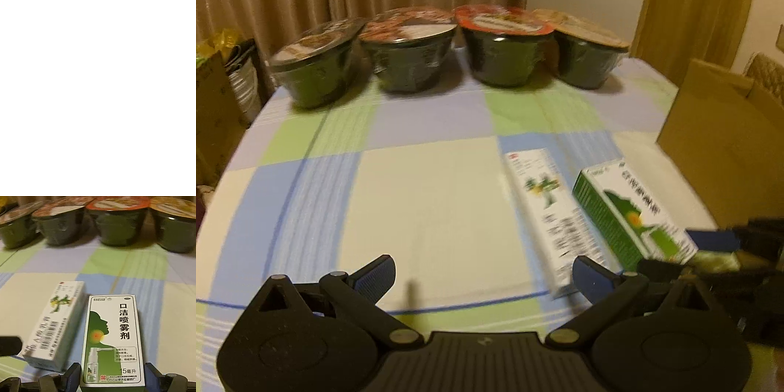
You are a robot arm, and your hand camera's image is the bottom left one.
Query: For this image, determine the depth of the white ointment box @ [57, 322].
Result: around 20.2cm
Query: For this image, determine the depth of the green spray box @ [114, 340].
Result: around 15.1cm
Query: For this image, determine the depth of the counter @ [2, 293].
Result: around 30.8cm
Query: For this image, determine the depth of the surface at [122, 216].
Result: around 32.4cm
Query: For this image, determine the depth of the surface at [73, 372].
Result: around 11.2cm
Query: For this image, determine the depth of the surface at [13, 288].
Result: around 31.4cm
